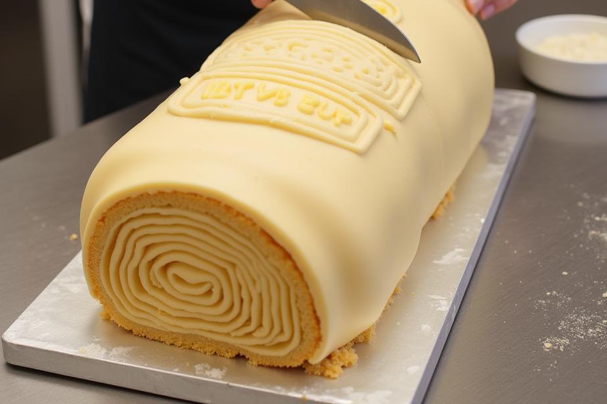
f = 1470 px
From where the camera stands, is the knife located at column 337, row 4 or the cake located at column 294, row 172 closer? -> The cake.
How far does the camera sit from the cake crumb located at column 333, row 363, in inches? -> 39.8 inches.
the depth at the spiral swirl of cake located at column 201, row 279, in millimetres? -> 1012 millimetres.
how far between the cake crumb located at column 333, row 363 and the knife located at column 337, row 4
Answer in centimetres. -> 29.6 centimetres.
